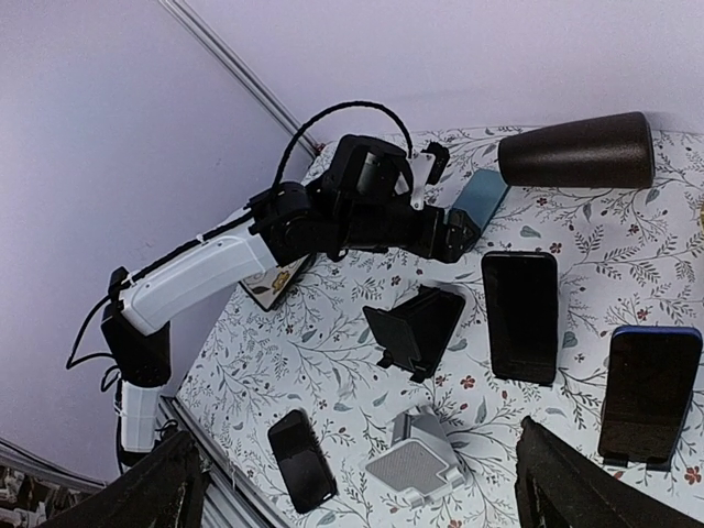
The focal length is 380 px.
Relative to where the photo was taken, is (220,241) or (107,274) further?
(107,274)

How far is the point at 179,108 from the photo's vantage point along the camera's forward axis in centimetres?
70.9

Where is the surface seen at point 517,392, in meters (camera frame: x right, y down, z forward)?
(0.180, 0.143, 0.368)

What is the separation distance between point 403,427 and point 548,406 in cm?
15.8

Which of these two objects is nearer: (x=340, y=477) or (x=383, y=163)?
(x=383, y=163)

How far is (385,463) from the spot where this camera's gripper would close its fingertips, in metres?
0.27

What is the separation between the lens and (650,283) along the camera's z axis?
33.0cm

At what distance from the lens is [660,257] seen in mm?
334

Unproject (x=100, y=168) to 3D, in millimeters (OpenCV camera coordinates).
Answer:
(-508, -187, 619)

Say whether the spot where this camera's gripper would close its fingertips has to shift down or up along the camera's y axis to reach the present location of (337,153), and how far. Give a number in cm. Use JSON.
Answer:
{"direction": "up", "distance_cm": 16.6}

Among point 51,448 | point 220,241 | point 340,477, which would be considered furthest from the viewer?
point 51,448

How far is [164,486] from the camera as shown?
0.07 meters

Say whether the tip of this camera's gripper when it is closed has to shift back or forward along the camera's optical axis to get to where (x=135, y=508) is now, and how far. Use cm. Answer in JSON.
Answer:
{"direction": "back", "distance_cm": 3.4}

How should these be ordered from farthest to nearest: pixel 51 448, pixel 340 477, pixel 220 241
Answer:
pixel 51 448 > pixel 340 477 > pixel 220 241

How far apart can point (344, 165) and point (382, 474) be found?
307 millimetres

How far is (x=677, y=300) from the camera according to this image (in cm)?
30.1

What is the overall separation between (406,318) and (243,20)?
2.174ft

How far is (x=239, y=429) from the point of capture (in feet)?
1.87

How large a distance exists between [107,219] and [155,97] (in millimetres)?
276

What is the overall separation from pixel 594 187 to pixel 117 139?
837mm

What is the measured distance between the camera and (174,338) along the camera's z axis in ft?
2.56

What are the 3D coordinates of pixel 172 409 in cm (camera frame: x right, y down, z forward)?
(-39.8, 32.4, 71.4)

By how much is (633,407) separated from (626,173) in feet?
0.92

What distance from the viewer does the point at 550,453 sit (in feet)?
0.25

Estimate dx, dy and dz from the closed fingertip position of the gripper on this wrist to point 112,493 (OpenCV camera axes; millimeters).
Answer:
(-52, -4, -36)

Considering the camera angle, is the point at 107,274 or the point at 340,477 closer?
the point at 340,477

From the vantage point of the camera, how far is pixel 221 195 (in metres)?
0.82
